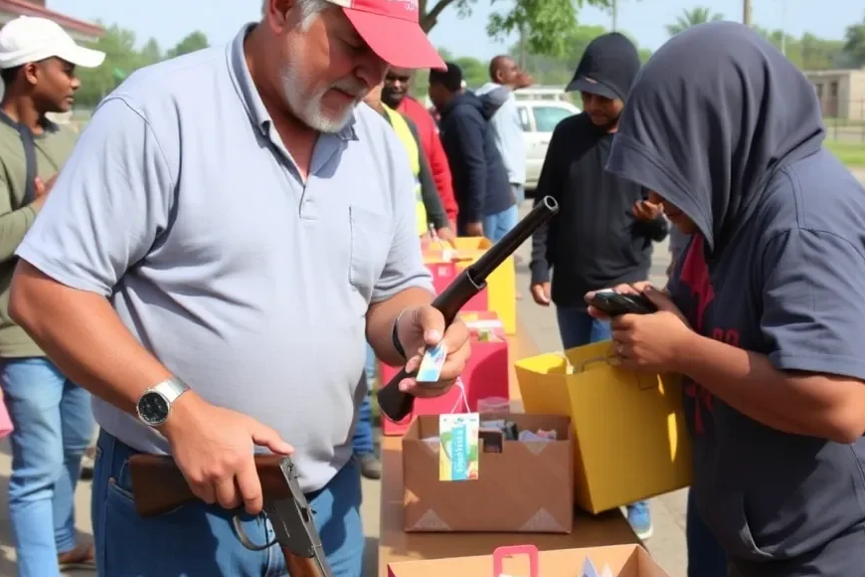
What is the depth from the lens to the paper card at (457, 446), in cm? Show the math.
Edge pixels: (459, 413), (459, 481)
Actual size across the line of sight ≈ 15.3 cm
Apparent size = 481 − 413 = 68 px
Focal length ≈ 1150 px
Distance = focal length × actual size / apparent size = 1150 × 15.3 / 68 = 258.8 cm
